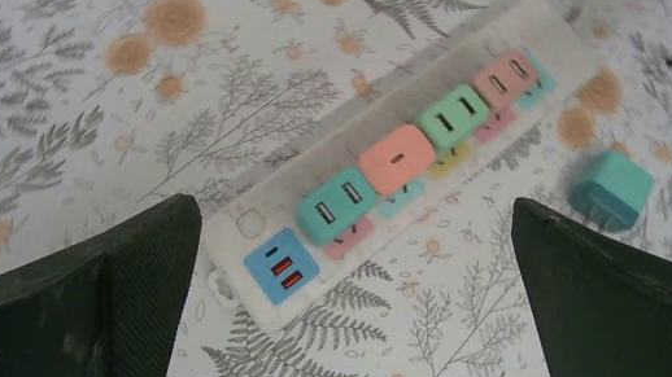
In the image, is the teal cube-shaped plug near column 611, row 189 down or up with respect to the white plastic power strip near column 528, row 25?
down
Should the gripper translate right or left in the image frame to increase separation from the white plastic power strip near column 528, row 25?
left
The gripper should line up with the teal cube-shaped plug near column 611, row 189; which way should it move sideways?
right
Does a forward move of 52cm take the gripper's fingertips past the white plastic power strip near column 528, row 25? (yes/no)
yes
